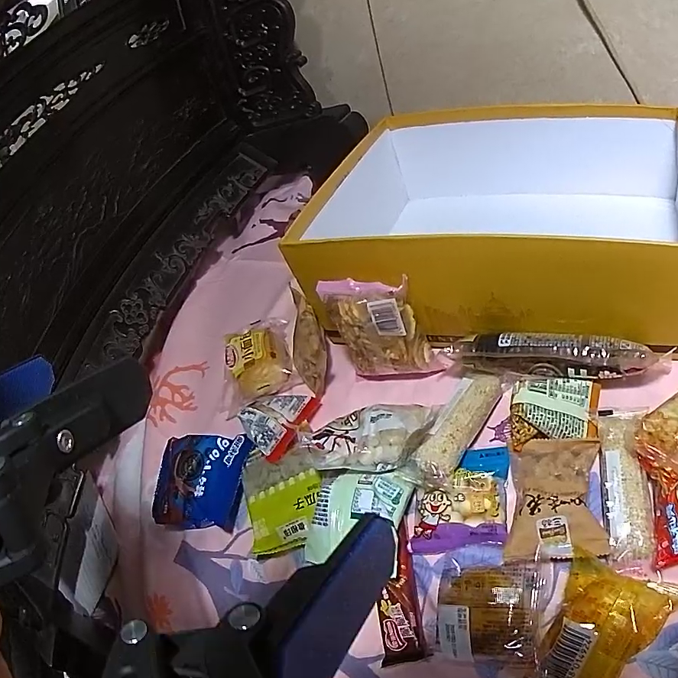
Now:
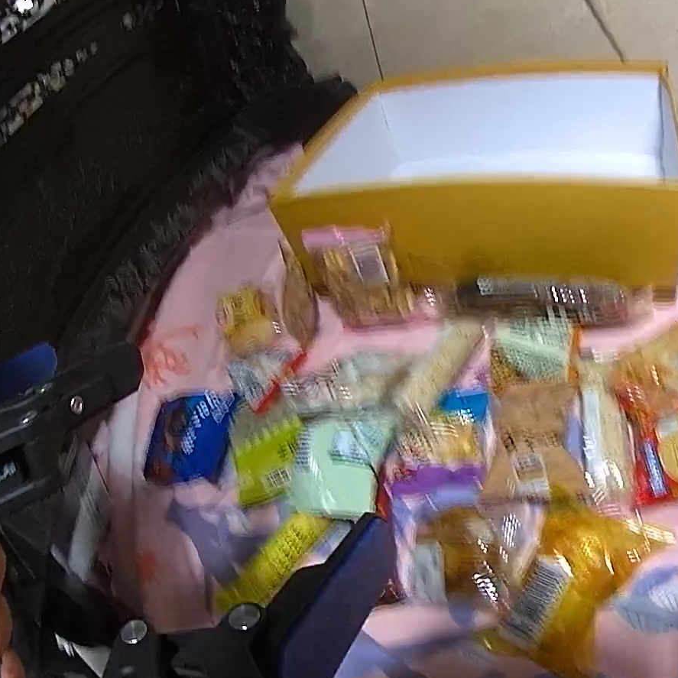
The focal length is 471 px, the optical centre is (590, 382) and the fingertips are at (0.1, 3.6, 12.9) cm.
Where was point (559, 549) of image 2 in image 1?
[584, 611]
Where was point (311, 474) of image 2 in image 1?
[329, 527]
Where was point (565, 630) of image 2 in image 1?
out of view
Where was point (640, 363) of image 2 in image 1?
[661, 424]
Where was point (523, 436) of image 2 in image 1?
[546, 497]
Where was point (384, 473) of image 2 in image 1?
[404, 530]
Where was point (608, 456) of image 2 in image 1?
[630, 517]
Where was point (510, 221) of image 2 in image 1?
[532, 279]
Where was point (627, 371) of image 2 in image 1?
[647, 431]
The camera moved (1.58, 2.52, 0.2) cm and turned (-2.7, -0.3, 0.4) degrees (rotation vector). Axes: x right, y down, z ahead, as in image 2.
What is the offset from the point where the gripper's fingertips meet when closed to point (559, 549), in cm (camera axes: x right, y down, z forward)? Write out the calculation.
Match in image 1: (584, 611)
Lens distortion: too large to triangulate
Depth ~ 23.4 cm
Right of the camera ~ -1.6 cm
Down from the camera ~ 8.7 cm
Offset = (right, down, depth) - fingertips = (-1.6, 8.7, 23.4) - (0.1, 3.6, 12.9) = (-1.7, 5.1, 10.5) cm
Between the fingers? no
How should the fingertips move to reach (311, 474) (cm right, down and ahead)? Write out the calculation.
Match in image 1: (329, 527)
Lens distortion: too large to triangulate
Depth ~ 26.1 cm
Right of the camera ~ -18.0 cm
Down from the camera ~ 5.9 cm
Offset = (right, down, depth) - fingertips = (-18.0, 5.9, 26.1) - (0.1, 3.6, 12.9) = (-18.1, 2.3, 13.2) cm
Between the fingers? no
